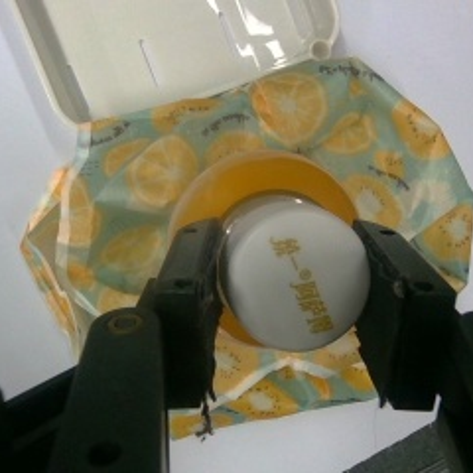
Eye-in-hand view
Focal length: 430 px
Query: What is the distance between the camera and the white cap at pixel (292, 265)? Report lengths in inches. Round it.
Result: 4 inches.
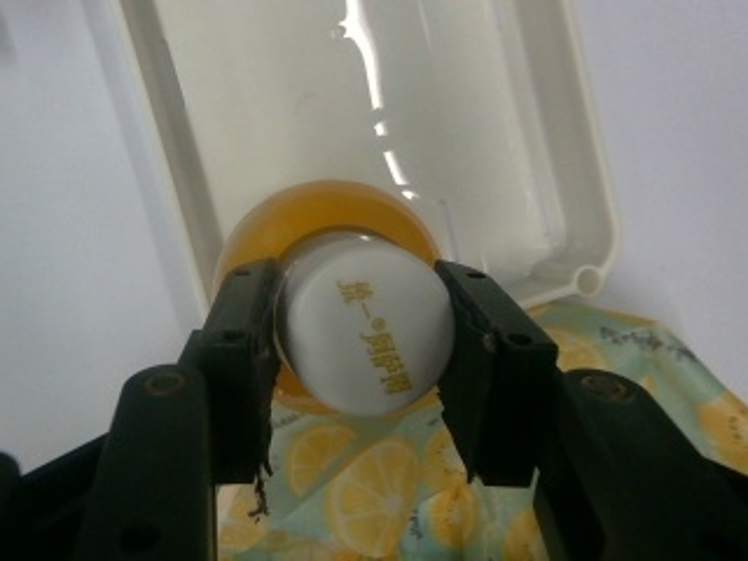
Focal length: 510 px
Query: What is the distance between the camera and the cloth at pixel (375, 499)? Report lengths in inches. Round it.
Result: 8 inches.
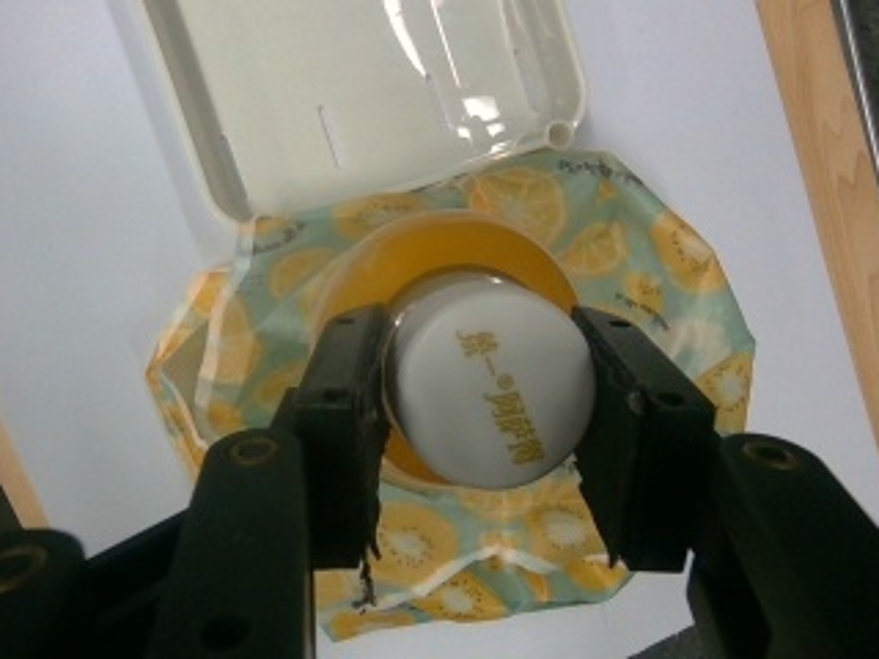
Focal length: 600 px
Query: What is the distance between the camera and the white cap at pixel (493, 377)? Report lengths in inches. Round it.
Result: 4 inches.
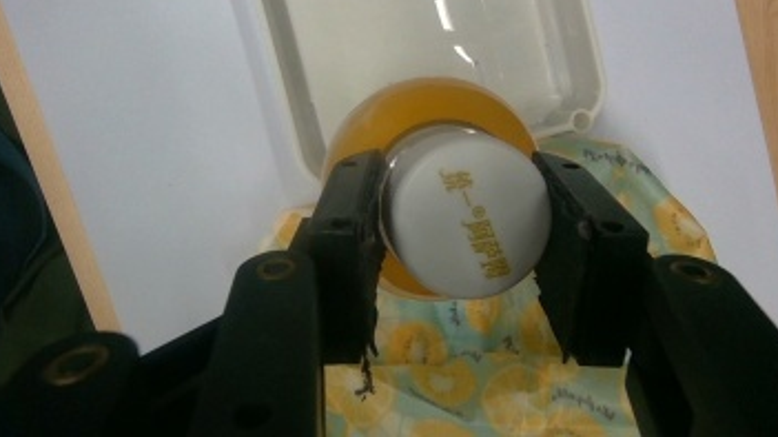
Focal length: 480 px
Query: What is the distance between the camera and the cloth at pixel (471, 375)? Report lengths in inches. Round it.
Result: 12 inches.
